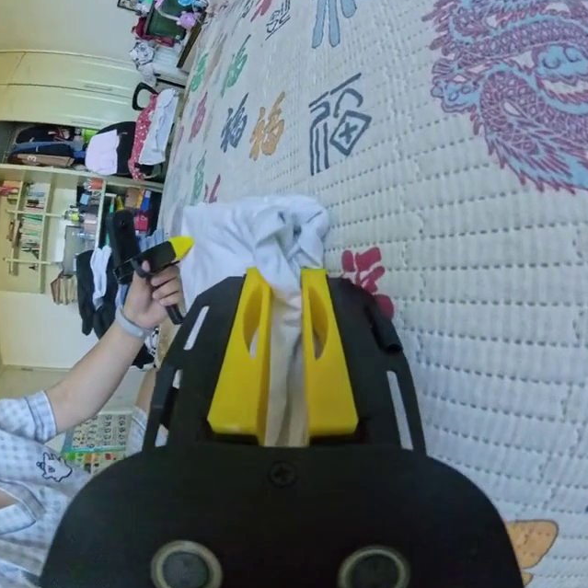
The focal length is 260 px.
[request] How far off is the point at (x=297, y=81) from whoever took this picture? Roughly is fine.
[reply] The z-distance from the camera to the point at (x=297, y=81) is 160 mm.
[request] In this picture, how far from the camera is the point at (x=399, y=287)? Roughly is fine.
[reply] The camera is separated from the point at (x=399, y=287) by 102 mm.
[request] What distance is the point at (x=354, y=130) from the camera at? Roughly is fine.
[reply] In this image, the depth of the point at (x=354, y=130) is roughly 119 mm.
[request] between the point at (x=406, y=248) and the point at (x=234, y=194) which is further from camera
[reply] In terms of distance to the camera, between the point at (x=406, y=248) and the point at (x=234, y=194) the larger belongs to the point at (x=234, y=194).
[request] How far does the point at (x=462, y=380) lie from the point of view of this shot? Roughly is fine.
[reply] In camera coordinates, the point at (x=462, y=380) has a depth of 79 mm.
